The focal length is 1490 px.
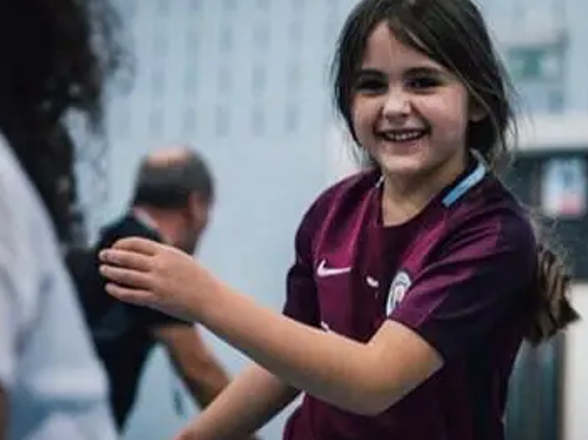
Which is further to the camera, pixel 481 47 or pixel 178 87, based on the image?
pixel 178 87

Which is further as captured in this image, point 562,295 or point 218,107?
point 218,107

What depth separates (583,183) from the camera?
206 inches

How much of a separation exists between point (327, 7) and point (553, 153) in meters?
0.99

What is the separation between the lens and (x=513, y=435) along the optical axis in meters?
5.21

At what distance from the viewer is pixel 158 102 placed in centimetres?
561

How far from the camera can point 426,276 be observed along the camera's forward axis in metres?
1.44

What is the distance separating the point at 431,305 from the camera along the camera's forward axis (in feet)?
4.57

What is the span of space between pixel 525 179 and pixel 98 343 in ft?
10.3

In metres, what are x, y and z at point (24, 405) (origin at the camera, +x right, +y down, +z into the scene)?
(-0.12, 0.08, 0.67)

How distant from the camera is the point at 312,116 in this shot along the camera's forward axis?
5.38 metres

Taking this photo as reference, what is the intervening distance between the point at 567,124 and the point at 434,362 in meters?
3.85

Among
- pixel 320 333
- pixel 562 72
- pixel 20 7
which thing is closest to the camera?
pixel 20 7

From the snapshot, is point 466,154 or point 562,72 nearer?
point 466,154

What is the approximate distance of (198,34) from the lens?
5.58m

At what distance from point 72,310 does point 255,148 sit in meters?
4.74

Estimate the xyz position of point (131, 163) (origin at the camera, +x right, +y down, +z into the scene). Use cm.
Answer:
(-61, -21, 559)

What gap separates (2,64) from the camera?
2.57ft

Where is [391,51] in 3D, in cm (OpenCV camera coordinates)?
(10, -18, 155)

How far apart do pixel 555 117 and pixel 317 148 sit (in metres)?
0.86

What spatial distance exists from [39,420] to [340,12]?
4.82m

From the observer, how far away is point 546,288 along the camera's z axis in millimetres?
1533

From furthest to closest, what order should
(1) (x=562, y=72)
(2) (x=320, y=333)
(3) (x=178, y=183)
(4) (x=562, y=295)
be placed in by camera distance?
1. (1) (x=562, y=72)
2. (3) (x=178, y=183)
3. (4) (x=562, y=295)
4. (2) (x=320, y=333)
